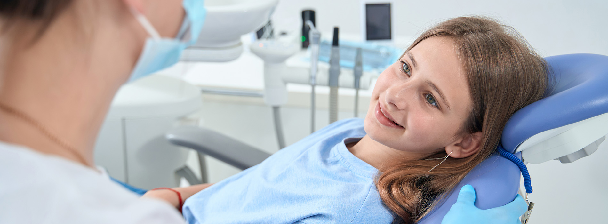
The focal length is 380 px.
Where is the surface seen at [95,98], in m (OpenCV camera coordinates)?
(-0.22, -0.01, 0.41)

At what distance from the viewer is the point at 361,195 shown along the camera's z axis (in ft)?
2.43

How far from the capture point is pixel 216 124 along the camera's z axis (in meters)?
1.80

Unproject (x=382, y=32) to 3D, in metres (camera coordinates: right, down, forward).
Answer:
(0.38, -0.39, 1.85)

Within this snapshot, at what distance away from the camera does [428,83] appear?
0.75m

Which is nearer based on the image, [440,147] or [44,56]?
[44,56]

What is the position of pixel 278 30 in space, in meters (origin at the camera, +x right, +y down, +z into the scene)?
(-0.15, -0.47, 2.21)

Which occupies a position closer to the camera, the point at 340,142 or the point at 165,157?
the point at 340,142

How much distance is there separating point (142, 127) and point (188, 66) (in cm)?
68

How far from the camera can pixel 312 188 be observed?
81 cm

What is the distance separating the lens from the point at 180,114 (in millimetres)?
1299

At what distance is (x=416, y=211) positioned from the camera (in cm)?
74

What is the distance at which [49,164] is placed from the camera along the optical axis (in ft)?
1.16

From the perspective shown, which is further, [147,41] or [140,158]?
[140,158]

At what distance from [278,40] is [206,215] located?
86 cm

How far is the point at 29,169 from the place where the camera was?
1.13 feet

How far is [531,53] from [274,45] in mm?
761

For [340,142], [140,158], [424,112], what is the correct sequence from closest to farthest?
1. [424,112]
2. [340,142]
3. [140,158]

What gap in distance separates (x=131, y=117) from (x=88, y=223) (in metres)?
0.95

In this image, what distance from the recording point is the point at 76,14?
0.37 m

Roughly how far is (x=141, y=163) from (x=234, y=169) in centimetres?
63

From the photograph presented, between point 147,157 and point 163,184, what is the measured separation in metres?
0.14

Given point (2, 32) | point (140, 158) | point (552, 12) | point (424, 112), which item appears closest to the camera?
point (2, 32)
